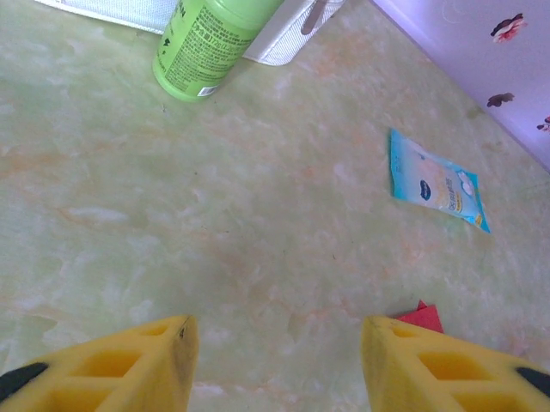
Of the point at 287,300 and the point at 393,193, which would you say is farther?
the point at 393,193

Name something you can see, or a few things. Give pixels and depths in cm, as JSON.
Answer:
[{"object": "paper", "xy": [421, 317], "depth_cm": 33.5}]

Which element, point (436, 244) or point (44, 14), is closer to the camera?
point (44, 14)

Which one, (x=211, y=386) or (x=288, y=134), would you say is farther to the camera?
(x=288, y=134)

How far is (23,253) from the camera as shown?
17.2 cm

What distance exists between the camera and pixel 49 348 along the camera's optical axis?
167 mm

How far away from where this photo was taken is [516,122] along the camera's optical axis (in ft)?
2.115

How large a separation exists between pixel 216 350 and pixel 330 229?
0.142m

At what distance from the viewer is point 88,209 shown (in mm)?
196

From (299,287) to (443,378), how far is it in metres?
0.195

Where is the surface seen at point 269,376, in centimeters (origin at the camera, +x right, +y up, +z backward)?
(-0.4, -11.6, -22.8)

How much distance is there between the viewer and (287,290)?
10.11 inches

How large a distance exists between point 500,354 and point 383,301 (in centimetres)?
25.7

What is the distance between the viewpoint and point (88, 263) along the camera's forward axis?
0.615ft

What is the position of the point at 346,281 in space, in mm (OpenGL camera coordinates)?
(63, -66, -294)

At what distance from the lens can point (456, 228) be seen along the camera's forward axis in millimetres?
430

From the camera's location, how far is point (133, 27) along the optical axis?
0.239 m

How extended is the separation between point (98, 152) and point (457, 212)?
390 millimetres
